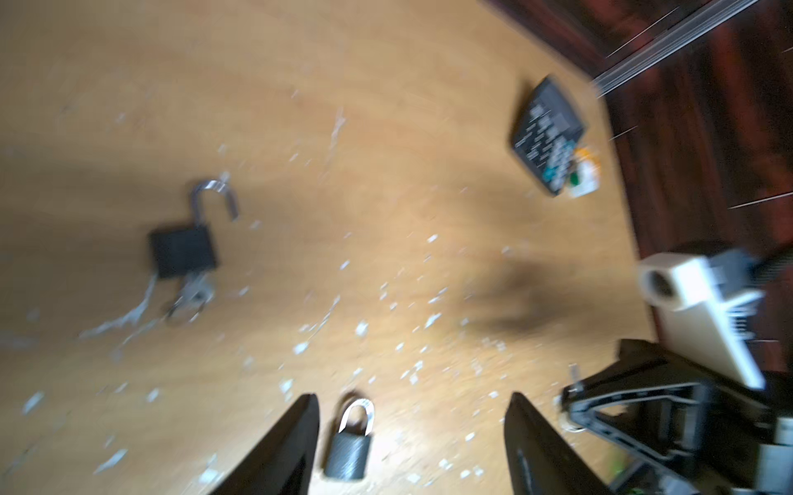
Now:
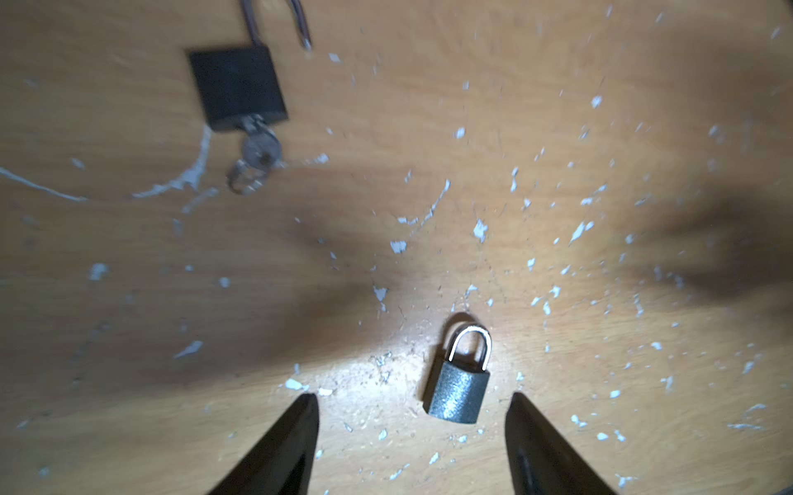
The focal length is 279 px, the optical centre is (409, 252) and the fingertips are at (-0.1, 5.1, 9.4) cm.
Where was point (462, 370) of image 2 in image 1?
[351, 436]
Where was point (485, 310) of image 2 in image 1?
[368, 386]
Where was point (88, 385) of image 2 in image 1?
out of view
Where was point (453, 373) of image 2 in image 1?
[345, 441]
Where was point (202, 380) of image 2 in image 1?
[122, 487]
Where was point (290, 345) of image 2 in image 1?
[207, 441]
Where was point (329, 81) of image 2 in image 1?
[250, 239]
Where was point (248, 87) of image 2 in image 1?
[192, 251]
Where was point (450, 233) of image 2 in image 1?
[339, 333]
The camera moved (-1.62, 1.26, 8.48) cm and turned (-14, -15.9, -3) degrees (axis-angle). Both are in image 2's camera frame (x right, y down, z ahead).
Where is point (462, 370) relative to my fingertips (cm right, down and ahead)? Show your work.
Match in image 1: (351, 436)
Lens distortion: small
With the camera's turn undone = (351, 436) rotated by (14, 15.9, 3) degrees = (425, 347)
Disparity in x = 425 - 462 = -37 px
Pixels from centre = 425 - 409 = 16 px
Depth = (focal length * move right - pixels from centre * move ahead) / disparity = (279 * (-1.62) - 16 * 8.48) / (-37) = (-451.98 - 135.68) / (-37) = -587.66 / (-37) = 15.9 cm
Right of the camera ≈ 3.0 cm
Down from the camera ≈ 6.3 cm
From the fingertips = (right, down, depth) - fingertips = (3.0, 6.3, 15.9) - (-0.1, 5.1, 9.4) = (3.1, 1.2, 6.5) cm
Between the fingers? no
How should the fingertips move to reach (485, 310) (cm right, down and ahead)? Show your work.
Match in image 1: (368, 386)
Lens distortion: small
With the camera's turn undone = (368, 386) rotated by (14, 15.9, 3) degrees = (442, 309)
Disparity in x = 442 - 485 = -43 px
Pixels from centre = 442 - 409 = 33 px
Depth = (focal length * move right - pixels from centre * move ahead) / disparity = (279 * (-1.62) - 33 * 8.48) / (-43) = (-451.98 - 279.84) / (-43) = -731.82 / (-43) = 17.0 cm
Right of the camera ≈ 4.6 cm
Down from the camera ≈ 3.3 cm
From the fingertips = (right, down, depth) - fingertips = (4.6, 3.3, 17.0) - (-0.1, 5.1, 9.4) = (4.7, -1.8, 7.6) cm
Between the fingers? no
